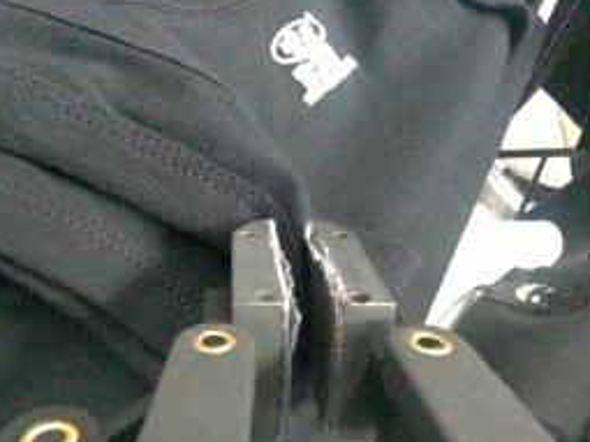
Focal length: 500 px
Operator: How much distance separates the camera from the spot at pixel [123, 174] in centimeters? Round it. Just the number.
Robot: 9
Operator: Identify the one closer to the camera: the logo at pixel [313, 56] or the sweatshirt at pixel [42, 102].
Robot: sweatshirt
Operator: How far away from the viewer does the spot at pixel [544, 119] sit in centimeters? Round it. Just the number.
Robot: 156
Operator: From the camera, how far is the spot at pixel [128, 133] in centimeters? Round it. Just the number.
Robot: 9
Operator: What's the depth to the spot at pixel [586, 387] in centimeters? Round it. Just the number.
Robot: 21
